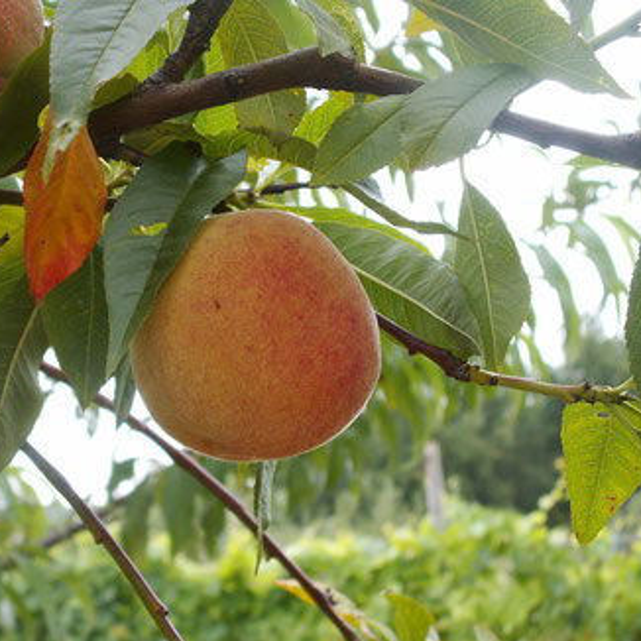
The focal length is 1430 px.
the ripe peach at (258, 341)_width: 6 cm
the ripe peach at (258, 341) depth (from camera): 36 cm
